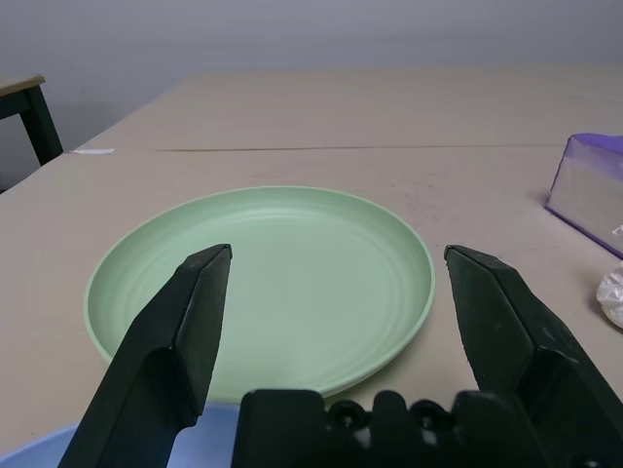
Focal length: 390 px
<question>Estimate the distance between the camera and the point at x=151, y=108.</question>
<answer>0.688 m</answer>
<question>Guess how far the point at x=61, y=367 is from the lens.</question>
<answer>0.190 m</answer>
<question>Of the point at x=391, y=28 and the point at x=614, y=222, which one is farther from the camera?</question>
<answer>the point at x=391, y=28</answer>
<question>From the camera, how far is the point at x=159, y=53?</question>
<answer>1.195 m</answer>
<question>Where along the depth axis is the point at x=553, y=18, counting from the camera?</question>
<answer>0.968 m</answer>
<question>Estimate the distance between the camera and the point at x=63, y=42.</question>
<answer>1.244 m</answer>
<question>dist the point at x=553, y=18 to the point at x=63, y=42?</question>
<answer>1.457 m</answer>
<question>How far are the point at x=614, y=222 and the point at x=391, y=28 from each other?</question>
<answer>0.946 m</answer>
